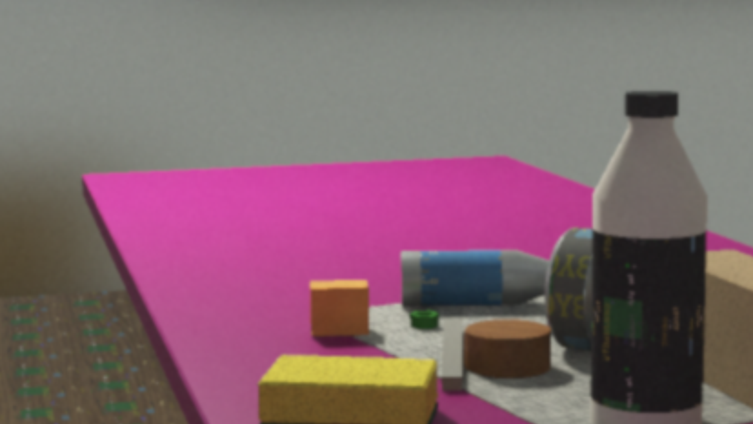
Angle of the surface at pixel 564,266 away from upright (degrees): 32
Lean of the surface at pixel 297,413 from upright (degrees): 3
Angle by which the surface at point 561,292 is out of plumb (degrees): 8
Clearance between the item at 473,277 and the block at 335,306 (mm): 56
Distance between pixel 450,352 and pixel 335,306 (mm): 118
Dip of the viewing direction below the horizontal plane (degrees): 9
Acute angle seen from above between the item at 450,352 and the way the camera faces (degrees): 3
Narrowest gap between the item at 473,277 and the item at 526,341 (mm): 144
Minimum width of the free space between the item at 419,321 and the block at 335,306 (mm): 32
